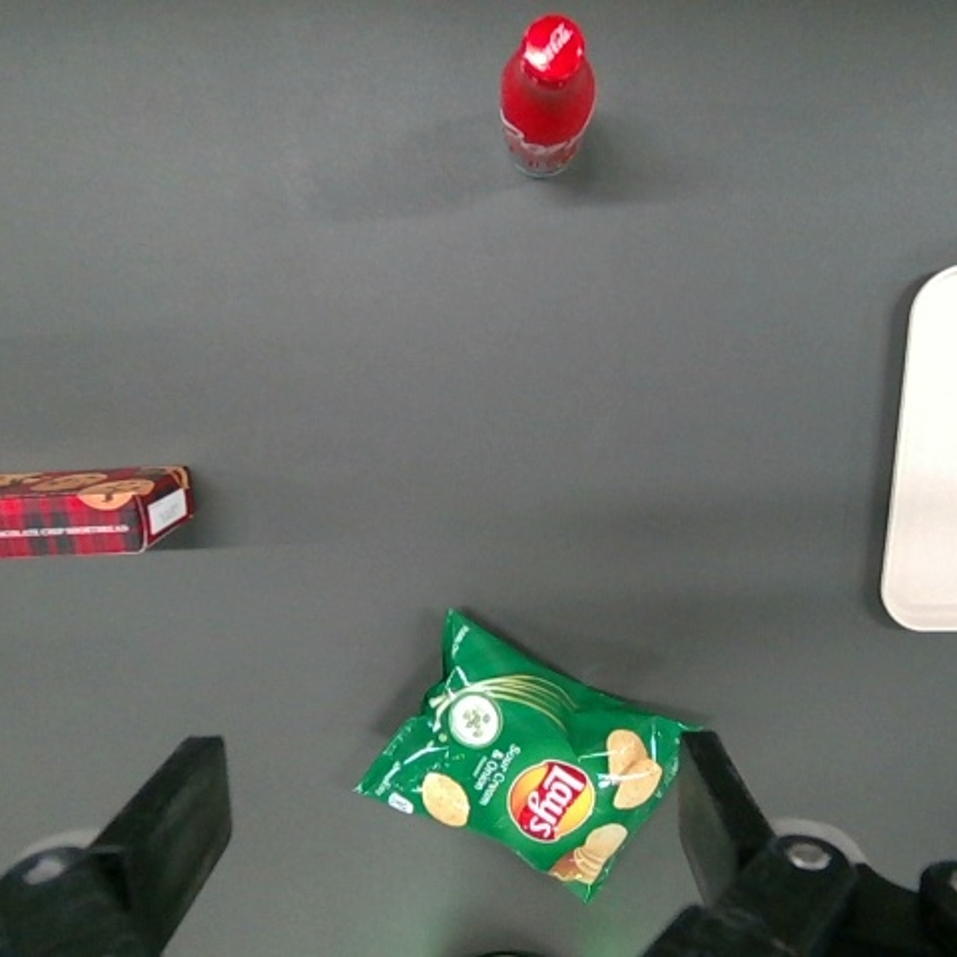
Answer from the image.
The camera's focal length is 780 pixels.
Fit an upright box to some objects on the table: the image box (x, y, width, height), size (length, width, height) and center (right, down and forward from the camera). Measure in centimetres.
- red bottle: [500, 14, 96, 163]; [4.7, 4.3, 18.3]; [3.4, -19.2, 42.2] cm

